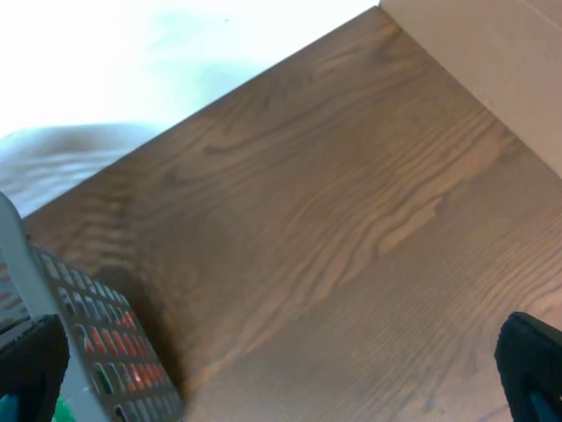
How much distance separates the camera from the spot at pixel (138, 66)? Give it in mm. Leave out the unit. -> 486
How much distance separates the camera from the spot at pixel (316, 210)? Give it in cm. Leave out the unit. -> 54.7
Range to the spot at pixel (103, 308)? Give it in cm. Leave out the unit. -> 39.2
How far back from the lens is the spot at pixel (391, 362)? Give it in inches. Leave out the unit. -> 18.5
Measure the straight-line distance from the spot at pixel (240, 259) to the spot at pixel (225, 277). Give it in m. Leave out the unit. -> 0.032
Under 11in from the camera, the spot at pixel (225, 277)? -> no
